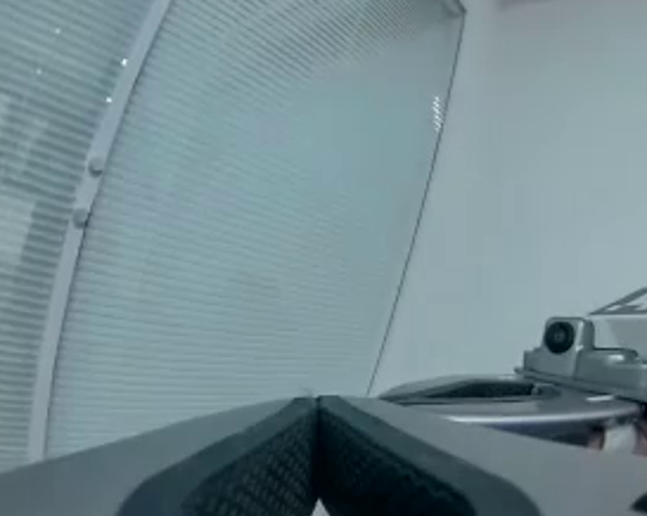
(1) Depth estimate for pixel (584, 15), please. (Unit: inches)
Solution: 41.3 inches.
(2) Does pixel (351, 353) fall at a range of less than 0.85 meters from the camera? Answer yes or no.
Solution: No.
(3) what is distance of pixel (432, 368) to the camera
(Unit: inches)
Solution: 48.3 inches.
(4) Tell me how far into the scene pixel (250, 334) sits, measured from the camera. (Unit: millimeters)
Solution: 958 millimeters.
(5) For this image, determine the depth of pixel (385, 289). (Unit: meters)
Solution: 1.246 meters.
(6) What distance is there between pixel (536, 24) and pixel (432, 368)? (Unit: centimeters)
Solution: 142.8 centimeters.
